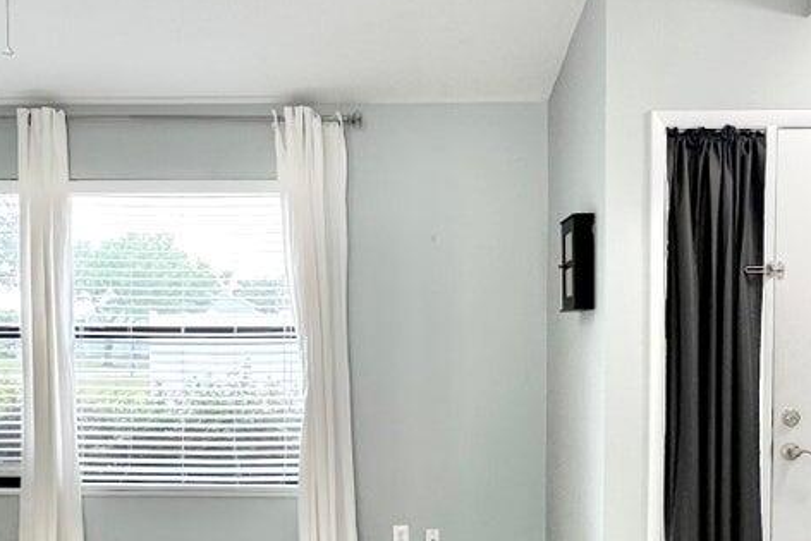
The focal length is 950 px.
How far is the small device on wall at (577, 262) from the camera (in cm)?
369.2
